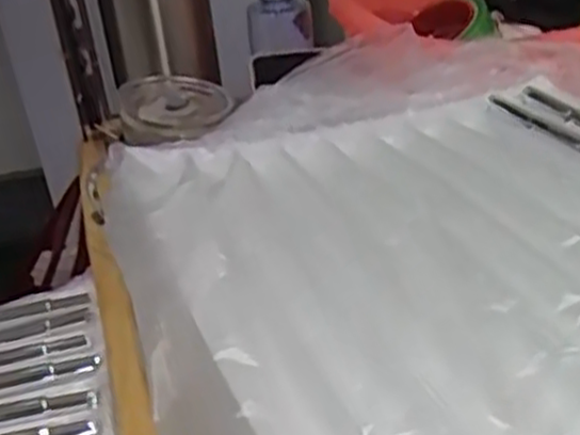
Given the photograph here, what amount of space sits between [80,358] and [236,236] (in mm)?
251

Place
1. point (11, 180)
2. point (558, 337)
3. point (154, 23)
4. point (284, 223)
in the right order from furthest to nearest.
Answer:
1. point (11, 180)
2. point (154, 23)
3. point (284, 223)
4. point (558, 337)

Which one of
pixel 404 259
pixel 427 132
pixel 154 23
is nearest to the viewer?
pixel 404 259

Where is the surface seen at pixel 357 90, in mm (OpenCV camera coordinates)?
(46, -86, 537)

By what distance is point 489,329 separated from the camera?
1.044 ft

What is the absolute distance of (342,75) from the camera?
52.7 cm

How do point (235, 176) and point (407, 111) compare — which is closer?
point (235, 176)

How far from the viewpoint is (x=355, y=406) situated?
29.1 centimetres

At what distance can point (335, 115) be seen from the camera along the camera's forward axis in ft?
1.759

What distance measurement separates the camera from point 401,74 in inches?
21.64

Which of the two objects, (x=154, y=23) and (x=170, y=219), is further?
(x=154, y=23)

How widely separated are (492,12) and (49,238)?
544 millimetres

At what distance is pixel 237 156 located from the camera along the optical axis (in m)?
0.482

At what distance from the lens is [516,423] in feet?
0.875

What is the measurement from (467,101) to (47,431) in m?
0.363

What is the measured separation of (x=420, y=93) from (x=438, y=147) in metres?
0.061

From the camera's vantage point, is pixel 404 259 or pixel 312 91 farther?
pixel 312 91

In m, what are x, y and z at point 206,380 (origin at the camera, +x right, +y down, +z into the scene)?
(-0.033, 0.065, 0.318)

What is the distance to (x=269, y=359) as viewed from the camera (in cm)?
32.3

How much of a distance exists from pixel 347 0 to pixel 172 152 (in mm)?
333

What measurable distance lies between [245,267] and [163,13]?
36.7 cm

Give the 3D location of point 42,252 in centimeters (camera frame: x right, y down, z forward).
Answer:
(-28.3, 4.0, 92.5)

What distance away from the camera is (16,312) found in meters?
0.649
